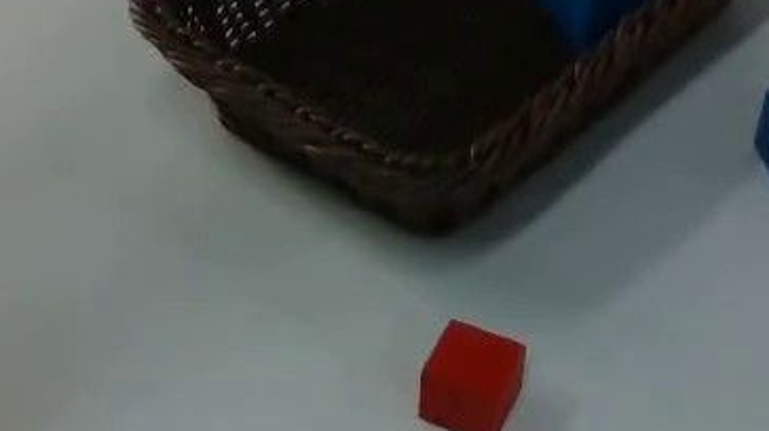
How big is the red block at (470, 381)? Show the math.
Physical span ≈ 3.8 cm
Endpoints: (451, 430), (490, 332)
Span in the image = √((490 − 451)² + (430 − 332)²) = 105 px
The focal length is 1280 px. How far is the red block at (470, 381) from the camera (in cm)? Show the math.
Distance from the camera = focal length × physical span ÷ span in the image = 1280 × 3.8 ÷ 105 = 46.3 cm
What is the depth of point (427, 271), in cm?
52.5
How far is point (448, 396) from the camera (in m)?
0.456
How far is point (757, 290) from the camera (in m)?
0.505
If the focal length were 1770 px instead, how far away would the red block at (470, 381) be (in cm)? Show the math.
Distance from the camera = focal length × physical span ÷ span in the image = 1770 × 3.8 ÷ 105 = 64.1 cm
